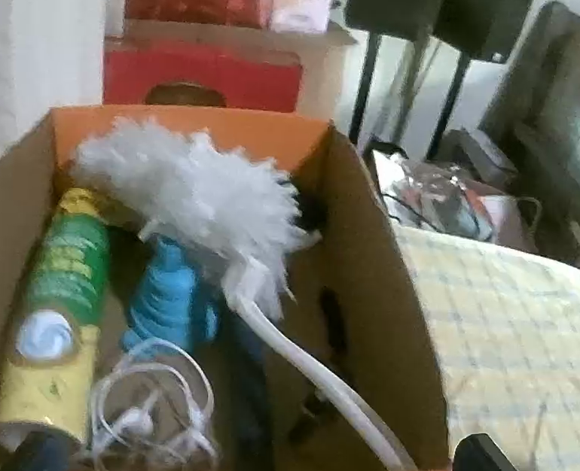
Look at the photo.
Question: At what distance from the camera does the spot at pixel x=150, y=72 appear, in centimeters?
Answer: 61.6 cm

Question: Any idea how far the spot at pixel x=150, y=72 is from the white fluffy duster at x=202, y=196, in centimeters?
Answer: 45.0 cm

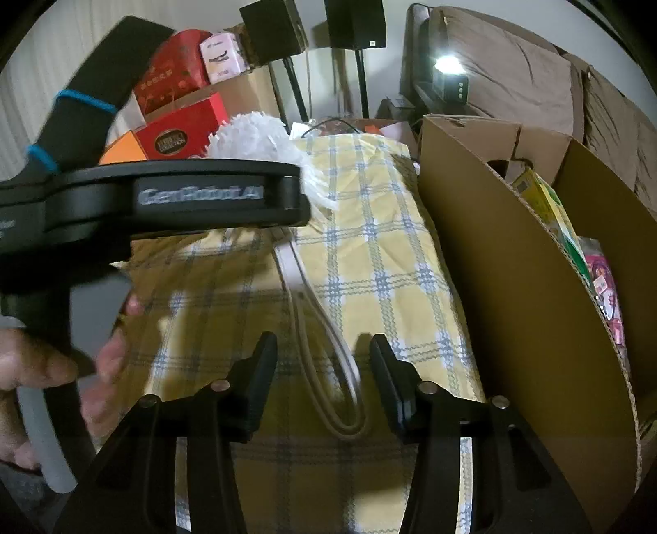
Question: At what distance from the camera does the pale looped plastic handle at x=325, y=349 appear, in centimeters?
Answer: 13.0 cm

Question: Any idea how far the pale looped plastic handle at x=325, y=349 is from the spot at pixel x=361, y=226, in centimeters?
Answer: 9.6 cm

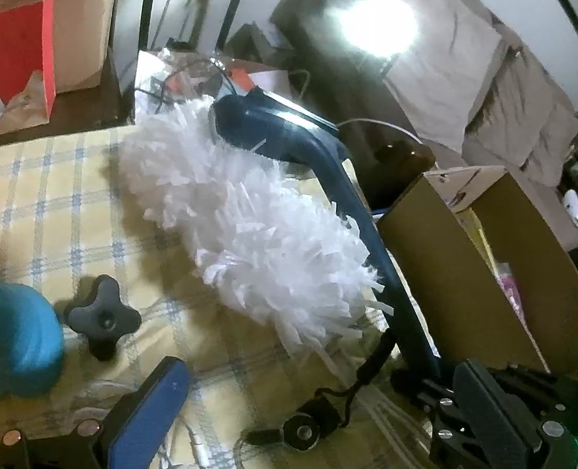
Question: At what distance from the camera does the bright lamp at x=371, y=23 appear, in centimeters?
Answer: 51.6 cm

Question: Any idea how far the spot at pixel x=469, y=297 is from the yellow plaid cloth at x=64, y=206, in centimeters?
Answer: 32.0 cm

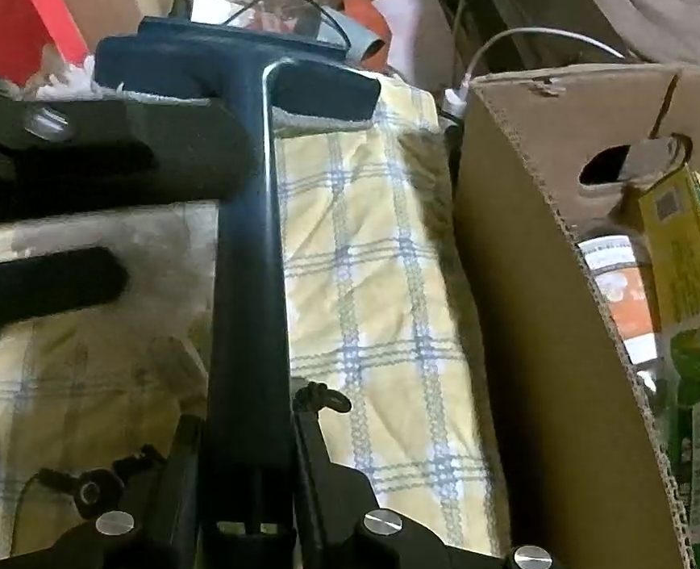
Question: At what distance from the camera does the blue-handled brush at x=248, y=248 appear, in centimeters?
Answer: 13.6 cm

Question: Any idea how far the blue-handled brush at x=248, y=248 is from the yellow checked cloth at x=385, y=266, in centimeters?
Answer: 8.5 cm

